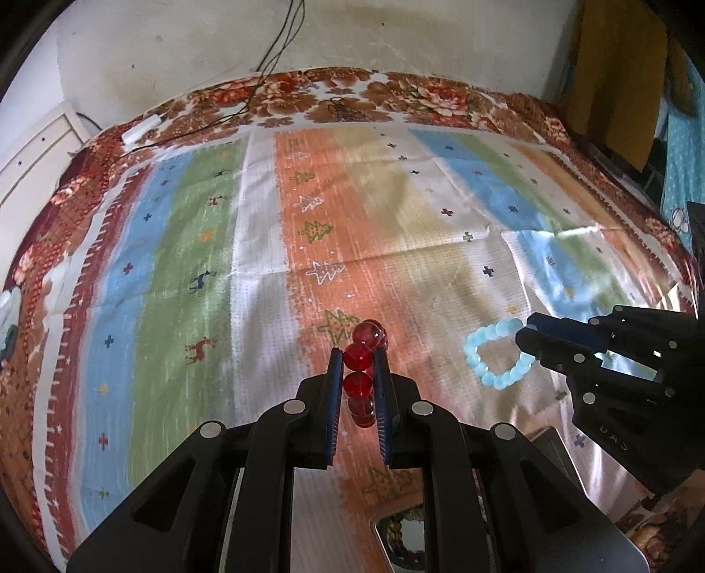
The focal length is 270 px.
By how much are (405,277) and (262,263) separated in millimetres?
165

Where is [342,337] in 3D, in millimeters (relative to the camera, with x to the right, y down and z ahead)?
(-14, 44, 254)

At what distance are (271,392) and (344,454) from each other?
81 mm

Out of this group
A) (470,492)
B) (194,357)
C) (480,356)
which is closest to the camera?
(470,492)

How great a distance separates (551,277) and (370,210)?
0.284 meters

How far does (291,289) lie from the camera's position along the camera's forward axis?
281 mm

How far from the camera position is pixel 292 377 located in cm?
22.3

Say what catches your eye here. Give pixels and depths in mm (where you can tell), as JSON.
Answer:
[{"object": "floral-patterned bedcover", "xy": [353, 95], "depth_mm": 674}, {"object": "red glass-bead bracelet", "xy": [358, 356]}]

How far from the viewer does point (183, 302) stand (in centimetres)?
25.7

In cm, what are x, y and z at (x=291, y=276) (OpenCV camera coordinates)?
(-7.2, -1.6, 29.2)

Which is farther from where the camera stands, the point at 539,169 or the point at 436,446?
the point at 539,169

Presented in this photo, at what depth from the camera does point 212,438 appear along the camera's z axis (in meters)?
0.059

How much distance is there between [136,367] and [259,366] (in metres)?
0.145

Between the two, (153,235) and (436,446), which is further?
(153,235)

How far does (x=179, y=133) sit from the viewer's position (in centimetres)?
53.3

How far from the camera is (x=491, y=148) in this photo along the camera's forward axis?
586mm

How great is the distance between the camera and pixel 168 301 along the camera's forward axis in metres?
0.256

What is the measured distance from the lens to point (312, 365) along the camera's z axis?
0.233 metres
